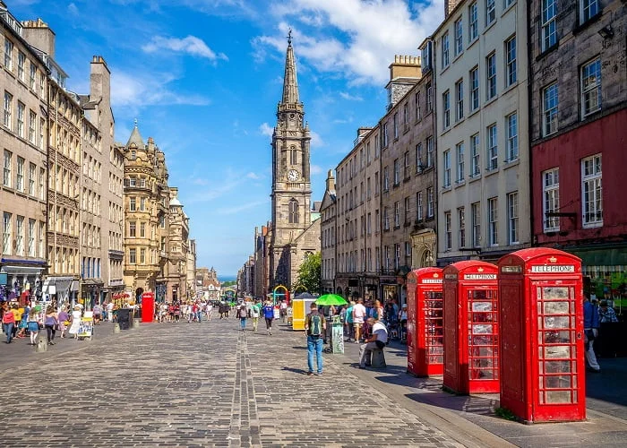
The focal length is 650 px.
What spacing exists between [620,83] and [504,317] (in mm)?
9969

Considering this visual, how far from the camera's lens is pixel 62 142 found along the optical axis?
45.3 m

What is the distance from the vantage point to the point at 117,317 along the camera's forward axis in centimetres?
4012

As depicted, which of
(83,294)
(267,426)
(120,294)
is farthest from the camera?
(120,294)

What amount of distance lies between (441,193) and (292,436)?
24277 millimetres

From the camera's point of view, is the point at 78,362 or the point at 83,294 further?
the point at 83,294

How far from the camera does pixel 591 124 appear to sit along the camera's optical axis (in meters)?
19.3

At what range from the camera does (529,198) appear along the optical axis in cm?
2311

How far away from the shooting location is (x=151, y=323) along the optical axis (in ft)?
164

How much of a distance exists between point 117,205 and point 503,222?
48755 millimetres

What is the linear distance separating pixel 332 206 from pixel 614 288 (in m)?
50.7

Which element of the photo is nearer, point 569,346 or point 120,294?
point 569,346

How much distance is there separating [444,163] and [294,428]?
24122 millimetres

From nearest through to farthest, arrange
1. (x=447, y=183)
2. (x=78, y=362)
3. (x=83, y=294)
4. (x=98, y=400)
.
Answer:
(x=98, y=400) < (x=78, y=362) < (x=447, y=183) < (x=83, y=294)

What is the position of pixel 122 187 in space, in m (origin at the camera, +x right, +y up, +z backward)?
(-20.11, 3.82, -67.94)

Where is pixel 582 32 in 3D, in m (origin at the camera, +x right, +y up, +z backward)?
(8.22, 5.84, -19.72)

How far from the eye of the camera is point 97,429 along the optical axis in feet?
32.9

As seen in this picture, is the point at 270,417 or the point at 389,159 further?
the point at 389,159

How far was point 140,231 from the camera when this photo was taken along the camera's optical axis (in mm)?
70938

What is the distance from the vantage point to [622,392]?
42.9 ft

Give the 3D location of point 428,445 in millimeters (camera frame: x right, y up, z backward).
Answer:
(1614, -3108, -9055)

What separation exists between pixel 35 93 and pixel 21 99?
2482 millimetres

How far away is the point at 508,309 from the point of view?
36.0 feet
